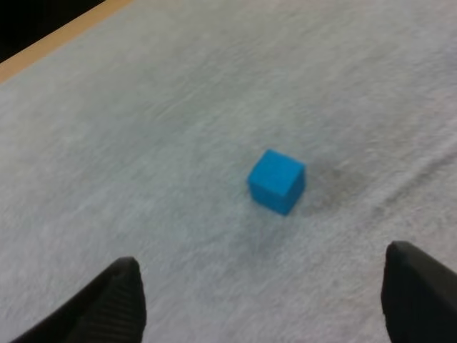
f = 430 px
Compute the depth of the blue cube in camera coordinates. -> Somewhere near 34.6 centimeters.
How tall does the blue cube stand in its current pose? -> It stands 3.4 centimeters high.
